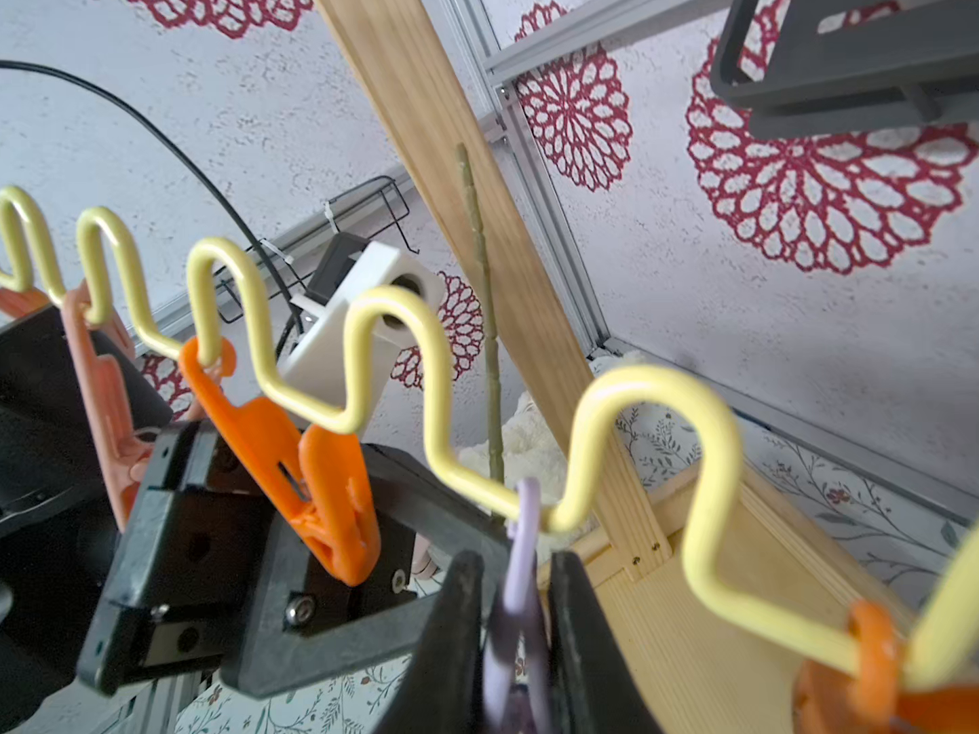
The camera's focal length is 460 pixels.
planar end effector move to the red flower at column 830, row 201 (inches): right by 9.7, then up by 0.3
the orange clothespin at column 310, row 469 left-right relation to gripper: left
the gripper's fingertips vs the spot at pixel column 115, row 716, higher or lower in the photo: higher
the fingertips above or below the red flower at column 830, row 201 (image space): below
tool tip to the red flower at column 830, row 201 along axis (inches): 11.9
